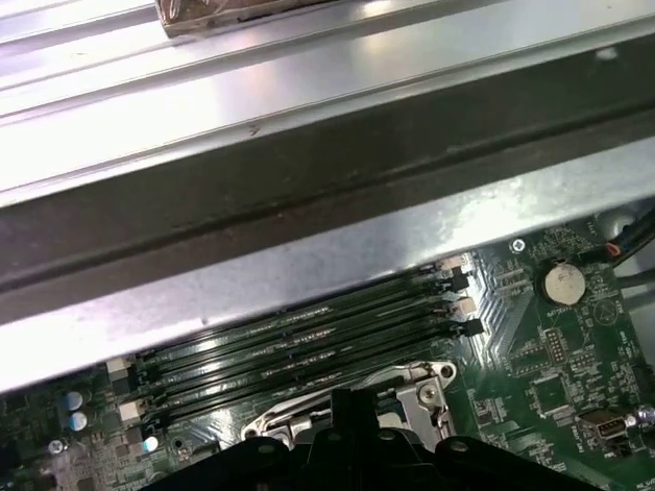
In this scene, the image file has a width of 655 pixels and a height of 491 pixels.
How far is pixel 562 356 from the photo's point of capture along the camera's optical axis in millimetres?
197

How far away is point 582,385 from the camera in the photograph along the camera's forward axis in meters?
0.196

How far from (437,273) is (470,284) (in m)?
0.019

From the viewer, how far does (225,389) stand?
7.30 inches

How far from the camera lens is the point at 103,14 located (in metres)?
0.227

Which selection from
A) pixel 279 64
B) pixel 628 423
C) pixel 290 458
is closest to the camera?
pixel 290 458

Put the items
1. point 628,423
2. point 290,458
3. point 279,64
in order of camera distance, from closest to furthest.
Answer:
point 290,458 → point 628,423 → point 279,64

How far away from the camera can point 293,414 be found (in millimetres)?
184

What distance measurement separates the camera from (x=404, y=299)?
192 mm

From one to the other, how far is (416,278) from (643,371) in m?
0.117

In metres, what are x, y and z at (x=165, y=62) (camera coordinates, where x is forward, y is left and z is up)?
(0.224, 0.088, 0.100)

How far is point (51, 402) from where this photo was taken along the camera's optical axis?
0.182 metres

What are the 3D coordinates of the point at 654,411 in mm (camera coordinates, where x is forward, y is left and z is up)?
(194, -156, -79)

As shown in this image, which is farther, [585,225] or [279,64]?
[279,64]

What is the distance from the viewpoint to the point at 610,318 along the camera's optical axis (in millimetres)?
200

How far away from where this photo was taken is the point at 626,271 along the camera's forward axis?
0.717ft

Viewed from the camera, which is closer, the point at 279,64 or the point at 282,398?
the point at 282,398

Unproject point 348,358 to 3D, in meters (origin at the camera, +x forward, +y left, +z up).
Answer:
(0.189, -0.010, -0.052)

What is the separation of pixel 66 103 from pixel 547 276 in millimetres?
260

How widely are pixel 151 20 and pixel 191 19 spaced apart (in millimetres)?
26

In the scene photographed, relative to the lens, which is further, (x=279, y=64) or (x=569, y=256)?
(x=279, y=64)

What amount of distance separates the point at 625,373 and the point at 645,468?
0.145 ft

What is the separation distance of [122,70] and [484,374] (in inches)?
9.59
